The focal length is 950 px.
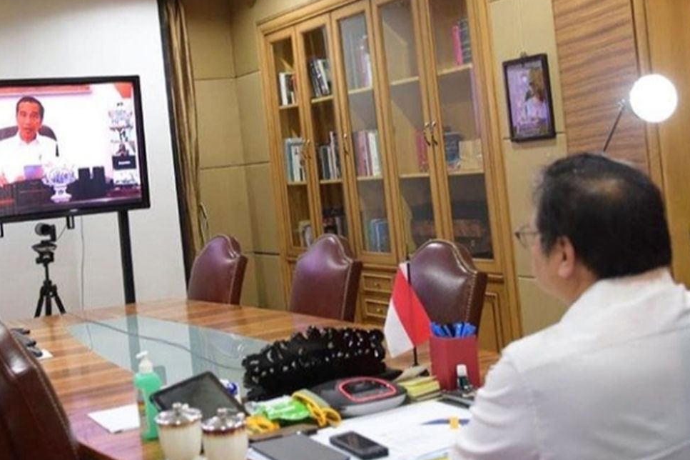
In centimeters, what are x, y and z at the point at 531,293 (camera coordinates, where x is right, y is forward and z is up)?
(80, 409, -27)

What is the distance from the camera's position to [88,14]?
5.86 m

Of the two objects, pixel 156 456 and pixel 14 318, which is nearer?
pixel 156 456

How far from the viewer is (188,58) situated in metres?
6.12

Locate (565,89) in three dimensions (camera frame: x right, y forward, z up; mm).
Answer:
(878, 3797, 558)

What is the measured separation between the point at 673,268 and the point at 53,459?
7.48 feet

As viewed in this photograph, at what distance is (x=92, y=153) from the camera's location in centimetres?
529

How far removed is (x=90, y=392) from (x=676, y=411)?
1.60 meters

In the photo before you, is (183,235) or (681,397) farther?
(183,235)

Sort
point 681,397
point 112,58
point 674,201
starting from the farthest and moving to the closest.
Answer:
point 112,58, point 674,201, point 681,397

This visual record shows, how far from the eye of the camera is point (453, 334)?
212 centimetres

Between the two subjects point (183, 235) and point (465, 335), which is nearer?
point (465, 335)

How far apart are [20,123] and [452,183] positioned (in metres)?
2.36

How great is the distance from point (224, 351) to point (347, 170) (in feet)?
8.25

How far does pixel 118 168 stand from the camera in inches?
211

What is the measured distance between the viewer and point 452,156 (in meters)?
4.51

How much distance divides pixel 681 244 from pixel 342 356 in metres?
1.74

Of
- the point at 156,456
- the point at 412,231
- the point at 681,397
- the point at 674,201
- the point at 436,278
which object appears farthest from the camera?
the point at 412,231

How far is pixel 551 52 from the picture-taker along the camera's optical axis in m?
3.86

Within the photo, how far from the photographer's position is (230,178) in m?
6.35

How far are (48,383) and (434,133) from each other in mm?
2972

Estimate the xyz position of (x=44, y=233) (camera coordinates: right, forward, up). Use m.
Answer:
(-1.67, 5.29, -0.02)

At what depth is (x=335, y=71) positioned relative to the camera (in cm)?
525
